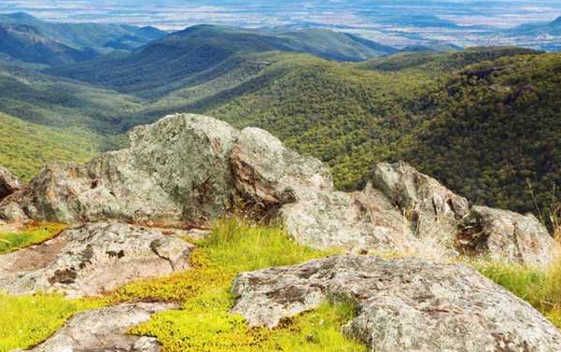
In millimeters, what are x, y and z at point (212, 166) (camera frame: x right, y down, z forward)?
(-2409, -328, 18022)

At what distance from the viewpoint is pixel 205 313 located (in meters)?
8.71

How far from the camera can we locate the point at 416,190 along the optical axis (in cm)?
2449

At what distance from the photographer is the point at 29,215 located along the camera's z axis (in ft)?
60.3

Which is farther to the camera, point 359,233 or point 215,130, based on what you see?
point 215,130

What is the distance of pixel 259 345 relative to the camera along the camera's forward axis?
750 centimetres

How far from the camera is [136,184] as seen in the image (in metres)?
18.4

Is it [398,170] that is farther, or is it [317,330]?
[398,170]

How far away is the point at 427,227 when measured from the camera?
19772 mm

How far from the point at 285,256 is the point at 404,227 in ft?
27.2

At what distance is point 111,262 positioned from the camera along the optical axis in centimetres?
1171

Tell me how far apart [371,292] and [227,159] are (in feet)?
34.7

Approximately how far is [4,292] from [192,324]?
4484 millimetres

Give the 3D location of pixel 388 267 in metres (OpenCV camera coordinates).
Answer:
(2.14, 1.81, 9.58)

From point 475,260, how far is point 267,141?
9.36 m

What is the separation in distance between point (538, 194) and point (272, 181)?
6740 centimetres

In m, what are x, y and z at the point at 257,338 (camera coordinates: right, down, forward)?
(-0.35, 2.53, 7.74)

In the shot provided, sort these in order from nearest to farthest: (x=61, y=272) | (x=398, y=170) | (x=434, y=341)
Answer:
(x=434, y=341), (x=61, y=272), (x=398, y=170)

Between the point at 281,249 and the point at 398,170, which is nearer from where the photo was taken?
the point at 281,249

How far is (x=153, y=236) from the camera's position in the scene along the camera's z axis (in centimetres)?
1271

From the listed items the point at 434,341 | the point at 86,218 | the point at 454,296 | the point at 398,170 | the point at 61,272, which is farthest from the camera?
the point at 398,170

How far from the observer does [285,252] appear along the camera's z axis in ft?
40.3

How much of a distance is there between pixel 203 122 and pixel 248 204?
13.4 ft
